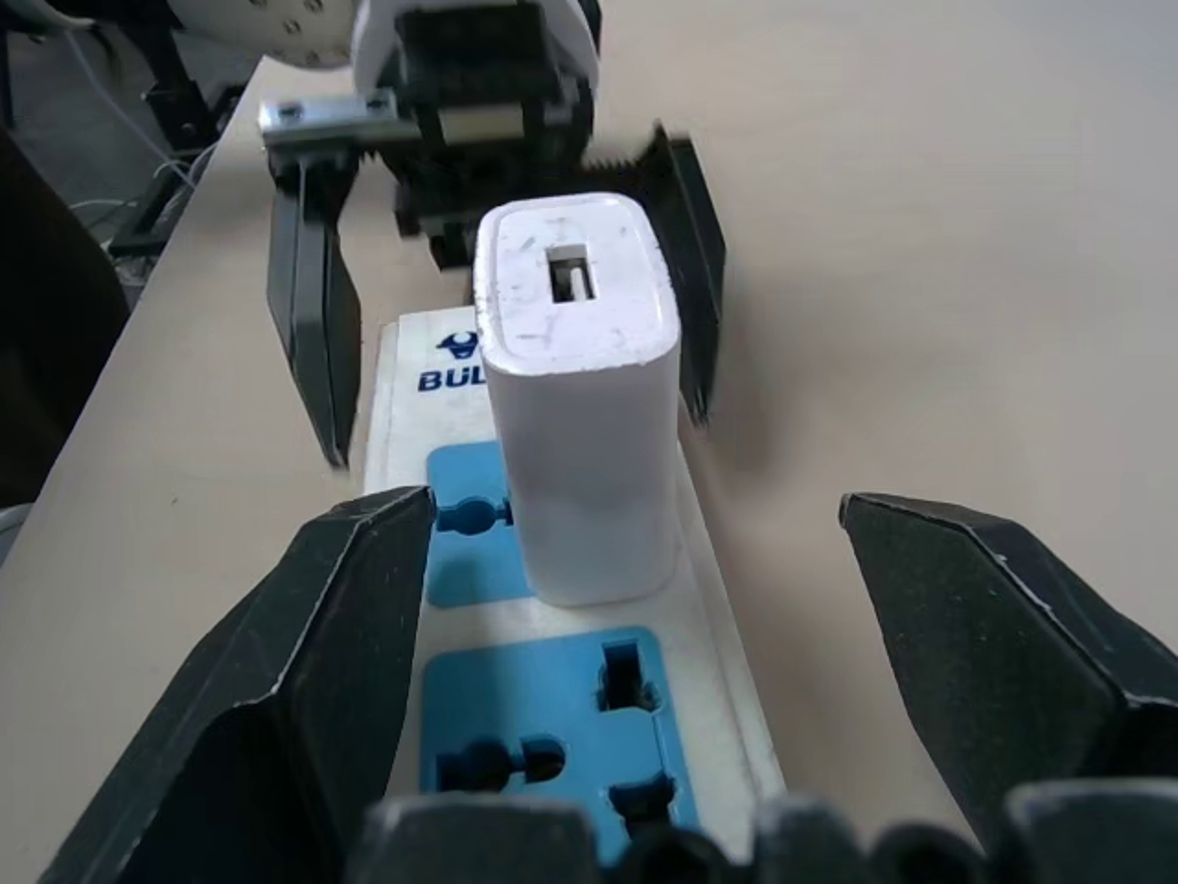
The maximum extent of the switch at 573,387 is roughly 6.1 cm.
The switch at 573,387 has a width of 2.3 cm.
